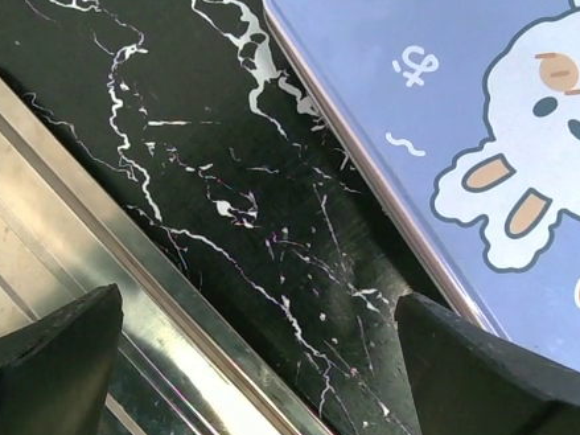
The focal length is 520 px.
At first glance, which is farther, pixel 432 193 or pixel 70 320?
pixel 432 193

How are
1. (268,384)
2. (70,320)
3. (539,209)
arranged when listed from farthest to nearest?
1. (268,384)
2. (539,209)
3. (70,320)

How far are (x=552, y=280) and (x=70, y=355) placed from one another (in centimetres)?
13.7

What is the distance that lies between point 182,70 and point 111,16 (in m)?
0.041

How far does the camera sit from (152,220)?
8.82 inches

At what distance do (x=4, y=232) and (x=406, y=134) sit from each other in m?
0.179

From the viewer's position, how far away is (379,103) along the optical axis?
166 millimetres

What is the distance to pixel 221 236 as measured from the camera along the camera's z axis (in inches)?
8.75

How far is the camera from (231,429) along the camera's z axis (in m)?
0.218

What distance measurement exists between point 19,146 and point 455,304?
19.1cm

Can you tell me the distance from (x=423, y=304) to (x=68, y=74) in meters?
0.185

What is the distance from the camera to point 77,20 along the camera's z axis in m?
0.228

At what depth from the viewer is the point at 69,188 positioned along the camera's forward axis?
21.5 cm

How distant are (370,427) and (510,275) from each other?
0.097 meters

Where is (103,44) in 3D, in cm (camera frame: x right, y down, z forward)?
(-8.3, -7.7, 22.7)

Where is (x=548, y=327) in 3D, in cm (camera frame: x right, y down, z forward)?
(7.9, 3.3, 15.8)

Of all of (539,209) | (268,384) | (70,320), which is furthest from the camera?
(268,384)

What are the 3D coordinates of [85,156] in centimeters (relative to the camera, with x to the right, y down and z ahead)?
(-9.1, -2.7, 22.6)

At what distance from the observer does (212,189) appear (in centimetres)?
22.3

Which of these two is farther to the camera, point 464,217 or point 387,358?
point 387,358

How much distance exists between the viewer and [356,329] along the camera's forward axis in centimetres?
21.8

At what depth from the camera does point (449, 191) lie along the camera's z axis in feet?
0.533

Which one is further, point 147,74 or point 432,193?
point 147,74
